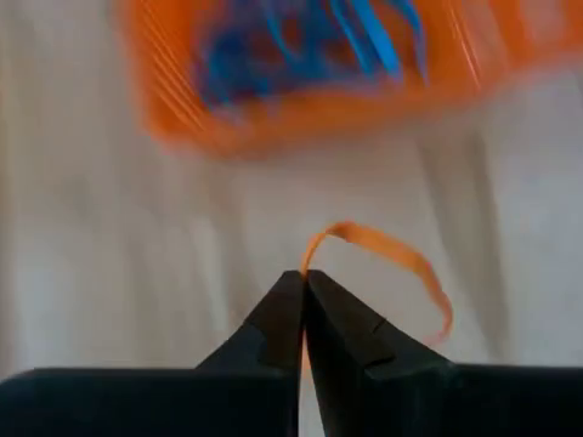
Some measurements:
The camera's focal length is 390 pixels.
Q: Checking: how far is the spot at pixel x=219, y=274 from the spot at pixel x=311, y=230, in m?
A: approx. 0.043 m
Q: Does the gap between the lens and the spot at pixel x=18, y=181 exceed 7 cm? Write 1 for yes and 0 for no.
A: 1
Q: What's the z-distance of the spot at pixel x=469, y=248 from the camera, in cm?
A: approx. 17.4 cm
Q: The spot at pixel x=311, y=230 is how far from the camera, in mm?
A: approx. 169 mm
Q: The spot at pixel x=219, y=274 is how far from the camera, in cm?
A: approx. 16.3 cm
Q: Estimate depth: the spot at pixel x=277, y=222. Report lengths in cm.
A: approx. 16.8 cm
